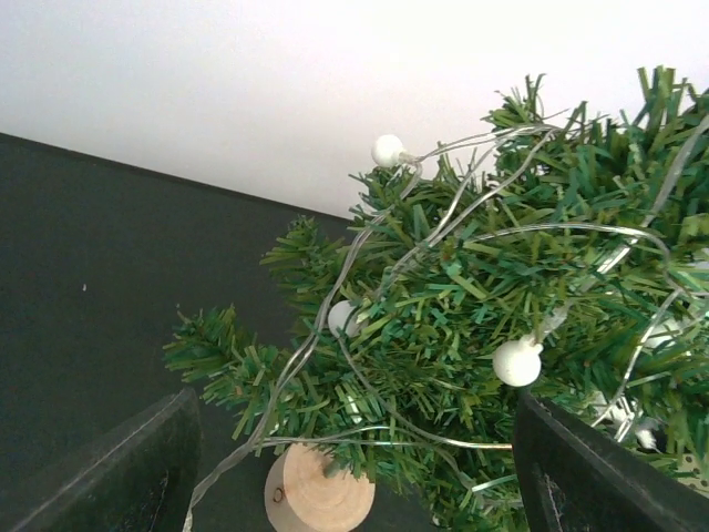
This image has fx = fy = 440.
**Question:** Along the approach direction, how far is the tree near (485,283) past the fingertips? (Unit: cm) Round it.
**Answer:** 4 cm

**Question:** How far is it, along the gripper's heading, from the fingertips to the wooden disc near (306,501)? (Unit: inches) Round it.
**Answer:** 6 in

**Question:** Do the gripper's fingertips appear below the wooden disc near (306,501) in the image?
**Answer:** no

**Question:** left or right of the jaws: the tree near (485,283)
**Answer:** right

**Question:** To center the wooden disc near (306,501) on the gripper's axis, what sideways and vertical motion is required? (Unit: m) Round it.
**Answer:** left 0.04 m; down 0.23 m

